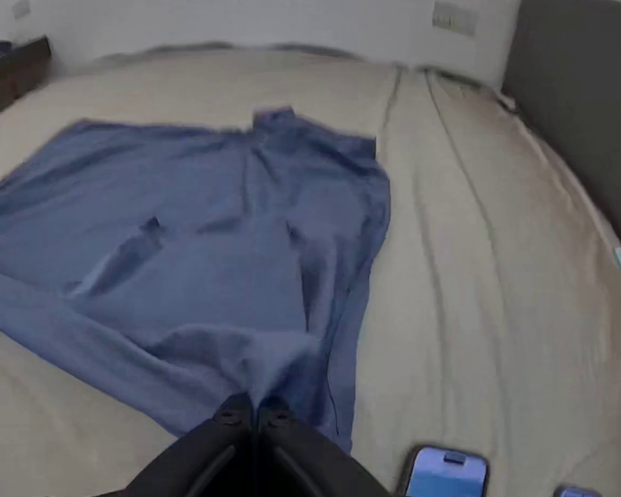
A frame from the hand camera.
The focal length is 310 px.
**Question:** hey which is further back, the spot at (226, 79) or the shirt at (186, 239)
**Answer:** spot at (226, 79)

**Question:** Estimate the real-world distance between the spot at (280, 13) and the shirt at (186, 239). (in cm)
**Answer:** 118.6

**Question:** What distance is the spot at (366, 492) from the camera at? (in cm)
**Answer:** 5.4

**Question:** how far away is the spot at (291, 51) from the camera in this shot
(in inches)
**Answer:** 41.0

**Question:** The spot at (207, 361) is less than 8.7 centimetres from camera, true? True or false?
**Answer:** False

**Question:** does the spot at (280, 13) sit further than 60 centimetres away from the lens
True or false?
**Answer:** True

